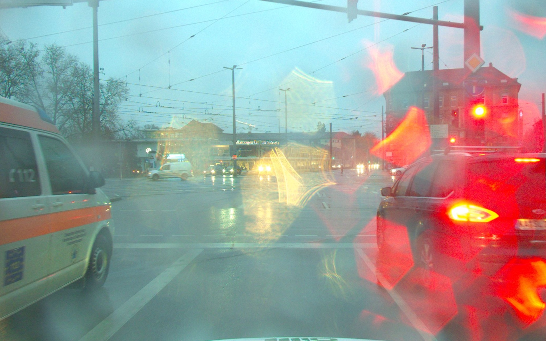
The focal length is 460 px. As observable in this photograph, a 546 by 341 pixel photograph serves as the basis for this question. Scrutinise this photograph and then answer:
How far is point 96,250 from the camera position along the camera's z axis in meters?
5.33

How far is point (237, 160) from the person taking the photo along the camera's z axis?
6052cm

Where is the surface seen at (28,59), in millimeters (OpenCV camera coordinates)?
(-6608, -2750, 12194)

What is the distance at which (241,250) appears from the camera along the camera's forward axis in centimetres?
848

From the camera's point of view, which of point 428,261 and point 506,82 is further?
point 506,82

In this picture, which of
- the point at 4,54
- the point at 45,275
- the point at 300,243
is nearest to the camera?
the point at 45,275

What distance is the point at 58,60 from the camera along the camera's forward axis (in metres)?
12.3

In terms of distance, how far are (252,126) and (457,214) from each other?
55867 millimetres

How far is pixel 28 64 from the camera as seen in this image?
12290mm

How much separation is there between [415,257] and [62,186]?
3.93 m

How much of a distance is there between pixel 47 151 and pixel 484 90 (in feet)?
38.7

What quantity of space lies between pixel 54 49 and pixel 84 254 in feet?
29.9

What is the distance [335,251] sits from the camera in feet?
27.9

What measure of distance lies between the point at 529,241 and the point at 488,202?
56 cm

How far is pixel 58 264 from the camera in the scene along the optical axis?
4.45m

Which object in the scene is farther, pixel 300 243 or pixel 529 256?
pixel 300 243

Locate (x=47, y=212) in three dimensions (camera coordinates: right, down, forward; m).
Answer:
(-2.19, 0.41, 4.37)

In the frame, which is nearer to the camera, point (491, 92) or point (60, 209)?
point (60, 209)

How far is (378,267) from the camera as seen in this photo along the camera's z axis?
23.9ft

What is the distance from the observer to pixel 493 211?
5.03 meters

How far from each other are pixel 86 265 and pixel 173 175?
1752 inches

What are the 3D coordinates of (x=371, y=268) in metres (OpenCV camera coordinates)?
(1.49, 1.52, 7.25)

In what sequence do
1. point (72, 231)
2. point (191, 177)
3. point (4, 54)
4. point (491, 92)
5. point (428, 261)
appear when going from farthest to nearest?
point (191, 177)
point (491, 92)
point (4, 54)
point (428, 261)
point (72, 231)
